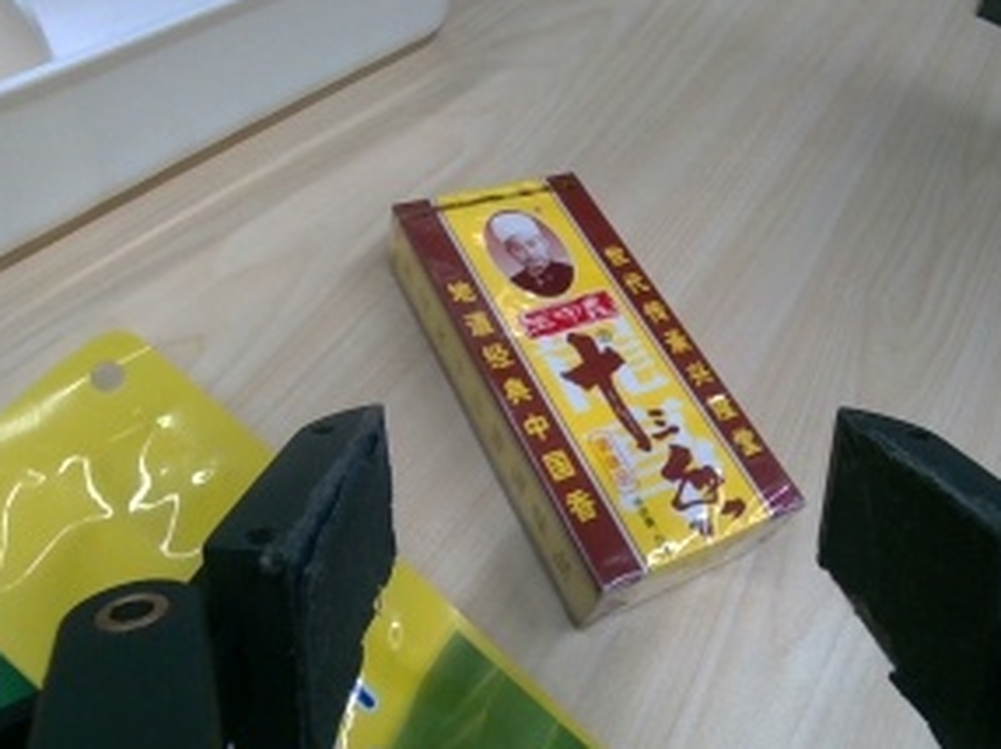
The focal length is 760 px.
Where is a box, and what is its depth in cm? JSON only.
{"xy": [649, 484], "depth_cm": 17.4}
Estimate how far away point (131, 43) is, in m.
0.176
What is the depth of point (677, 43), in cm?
32.8
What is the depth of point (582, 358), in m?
0.191
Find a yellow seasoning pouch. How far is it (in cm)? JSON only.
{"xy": [71, 505], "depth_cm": 15.5}
